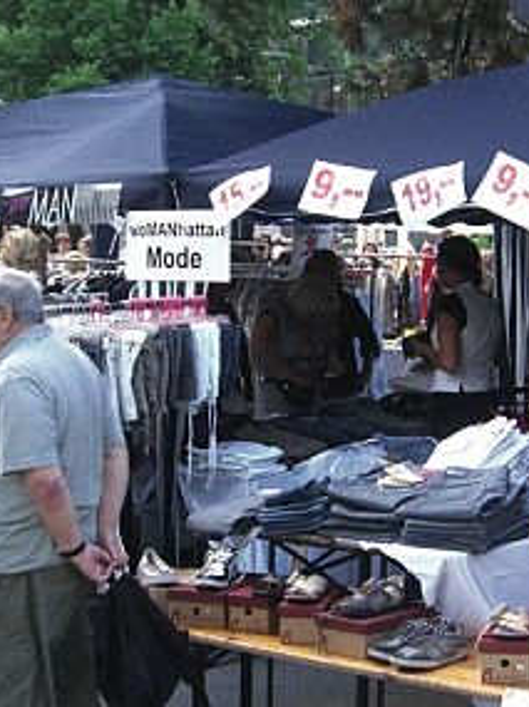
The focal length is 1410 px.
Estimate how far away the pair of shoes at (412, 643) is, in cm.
414.8
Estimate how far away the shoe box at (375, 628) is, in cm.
421.9
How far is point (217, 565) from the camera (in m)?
4.656
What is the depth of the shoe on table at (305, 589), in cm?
441.8
